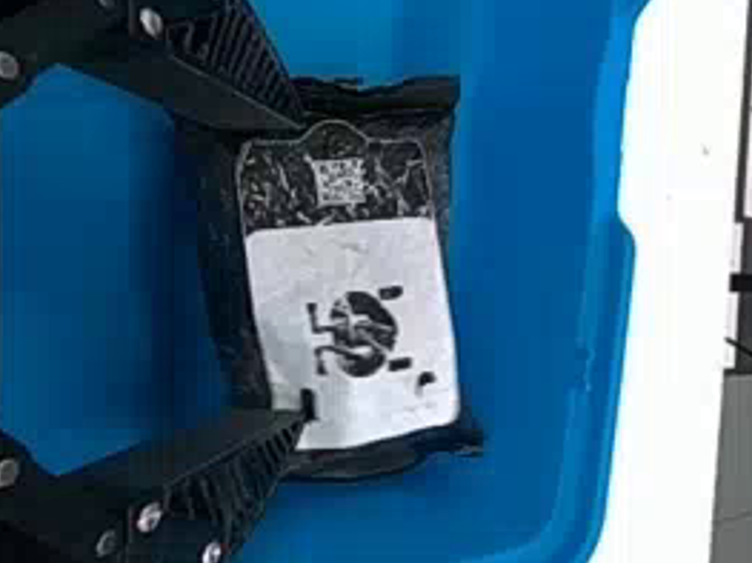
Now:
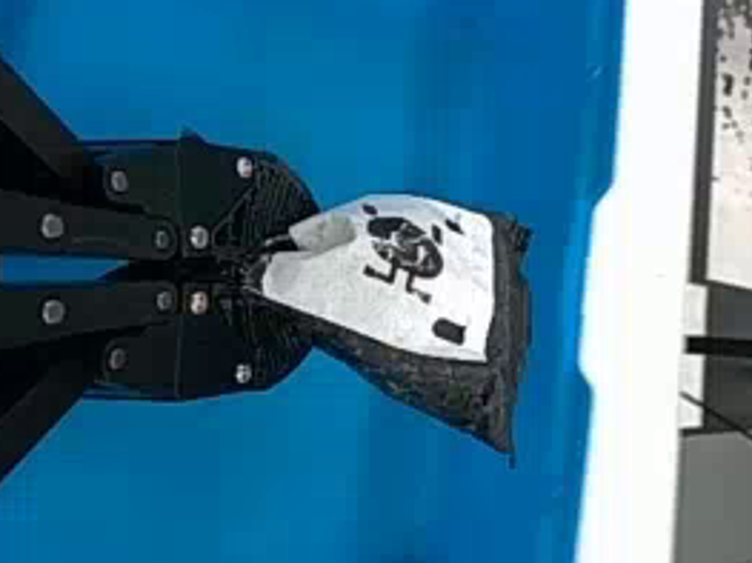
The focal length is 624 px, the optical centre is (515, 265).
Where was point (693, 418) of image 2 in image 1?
[731, 360]
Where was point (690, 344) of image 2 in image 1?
[725, 281]
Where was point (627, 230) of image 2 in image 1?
[670, 94]
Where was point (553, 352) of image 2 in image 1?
[585, 192]
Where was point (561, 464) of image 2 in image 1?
[595, 328]
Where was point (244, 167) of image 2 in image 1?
moved
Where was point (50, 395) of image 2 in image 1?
on the gripper
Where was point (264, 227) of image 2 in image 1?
moved
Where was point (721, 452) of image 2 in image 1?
out of view
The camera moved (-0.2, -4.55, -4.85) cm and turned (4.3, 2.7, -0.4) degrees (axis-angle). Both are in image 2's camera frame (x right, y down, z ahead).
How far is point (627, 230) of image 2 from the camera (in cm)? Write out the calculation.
Same point in image 1: (670, 94)
Lens distortion: small
Without the rotation = (670, 94) rotated by (-4.3, -2.7, 0.4) degrees = (638, 146)
Disparity in y = 146 - 230 = -84 px
Pixels from centre = 146 - 265 = -119 px
Depth = (focal length * move down - pixels from centre * move ahead) / disparity = (624 * (-4.55) - (-119) * (-4.85)) / (-84) = (-2839.2 - 577.15) / (-84) = -3416.35 / (-84) = 40.7 cm
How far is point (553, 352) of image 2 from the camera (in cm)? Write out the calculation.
Same point in image 1: (585, 192)
Lens distortion: small
Without the rotation = (585, 192) rotated by (-4.3, -2.7, 0.4) degrees = (555, 240)
Disparity in y = 240 - 352 = -112 px
Pixels from centre = 240 - 265 = -25 px
Depth = (focal length * move down - pixels from centre * move ahead) / disparity = (624 * (-4.55) - (-25) * (-4.85)) / (-112) = (-2839.2 - 121.25) / (-112) = -2960.45 / (-112) = 26.4 cm
